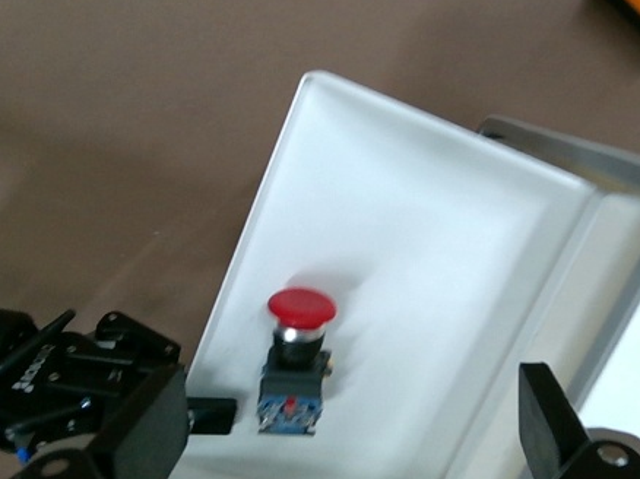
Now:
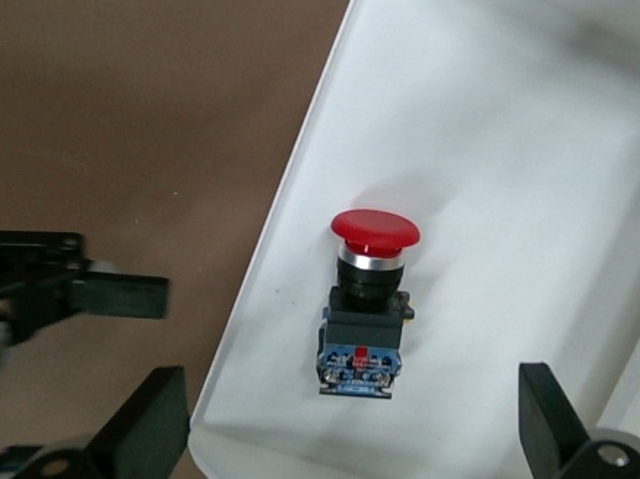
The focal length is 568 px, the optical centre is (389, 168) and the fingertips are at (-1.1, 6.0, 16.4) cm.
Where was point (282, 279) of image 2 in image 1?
[231, 341]
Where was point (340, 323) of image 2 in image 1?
[274, 380]
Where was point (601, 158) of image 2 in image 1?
[483, 247]
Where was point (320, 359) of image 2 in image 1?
[259, 407]
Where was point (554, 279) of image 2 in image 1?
[446, 340]
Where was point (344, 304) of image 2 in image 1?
[278, 364]
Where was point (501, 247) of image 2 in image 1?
[405, 315]
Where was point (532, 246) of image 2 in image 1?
[429, 314]
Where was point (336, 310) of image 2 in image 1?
[272, 369]
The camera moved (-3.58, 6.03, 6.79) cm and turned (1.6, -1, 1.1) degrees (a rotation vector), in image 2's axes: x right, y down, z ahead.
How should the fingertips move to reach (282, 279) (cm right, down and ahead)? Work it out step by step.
In image 1: (231, 341)
Lens distortion: small
Without the rotation = (231, 341) rotated by (-1.6, 1, -1.1) degrees = (244, 361)
Disparity in y = 361 - 279 = 82 px
Pixels from centre = 361 - 168 = 193 px
Depth = (focal length × move down - pixels from centre × move ahead) / disparity = (568 × 6.03 - 193 × 6.79) / 82 = (3425.04 - 1310.47) / 82 = 2114.57 / 82 = 25.8 cm
Right of the camera = (x - centre x) × depth / focal length = (282 - 389) × 25.8 / 568 = -4.9 cm
Down from the camera = (y - centre y) × depth / focal length = (279 - 168) × 25.8 / 568 = 5.0 cm
From the fingertips = (right, down, depth) - fingertips = (-4.9, 5.0, 25.8) - (-1.1, 6.0, 16.4) = (-3.8, -1.0, 9.4) cm
Would closing now pinch that exact spot? no
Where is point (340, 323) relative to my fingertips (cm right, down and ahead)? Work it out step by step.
In image 1: (274, 380)
Lens distortion: small
Without the rotation = (274, 380) rotated by (-1.6, 1, -1.1) degrees = (287, 400)
Disparity in y = 400 - 323 = 77 px
Pixels from centre = 400 - 168 = 232 px
Depth = (focal length × move down - pixels from centre × move ahead) / disparity = (568 × 6.03 - 232 × 6.79) / 77 = (3425.04 - 1575.28) / 77 = 1849.76 / 77 = 24.0 cm
Right of the camera = (x - centre x) × depth / focal length = (340 - 389) × 24.0 / 568 = -2.1 cm
Down from the camera = (y - centre y) × depth / focal length = (323 - 168) × 24.0 / 568 = 6.5 cm
From the fingertips = (right, down, depth) - fingertips = (-2.1, 6.5, 24.0) - (-1.1, 6.0, 16.4) = (-1.0, 0.5, 7.6) cm
Would closing now pinch that exact spot? no
